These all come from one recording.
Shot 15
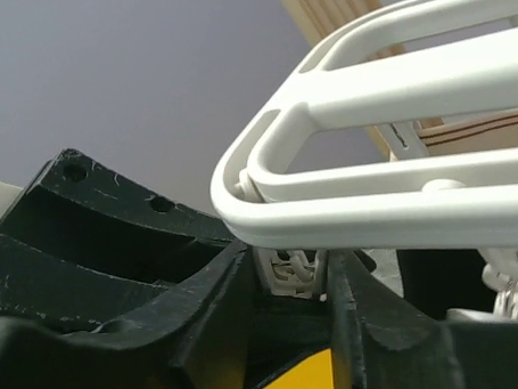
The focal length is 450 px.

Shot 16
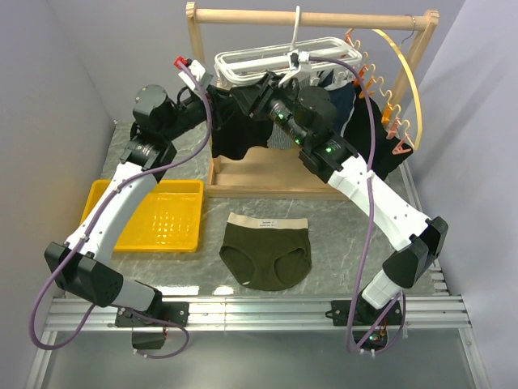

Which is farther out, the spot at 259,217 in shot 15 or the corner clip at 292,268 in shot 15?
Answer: The corner clip at 292,268 in shot 15
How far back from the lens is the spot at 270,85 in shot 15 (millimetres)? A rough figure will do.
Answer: Around 738mm
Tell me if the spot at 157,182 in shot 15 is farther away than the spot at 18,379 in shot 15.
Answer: Yep
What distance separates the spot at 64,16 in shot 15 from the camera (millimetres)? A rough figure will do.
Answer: Around 589mm
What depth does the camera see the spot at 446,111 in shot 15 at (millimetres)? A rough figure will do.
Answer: Around 121mm
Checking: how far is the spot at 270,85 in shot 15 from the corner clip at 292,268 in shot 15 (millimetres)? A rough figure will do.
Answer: Around 622mm
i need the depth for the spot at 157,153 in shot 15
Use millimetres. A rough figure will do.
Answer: Around 672mm
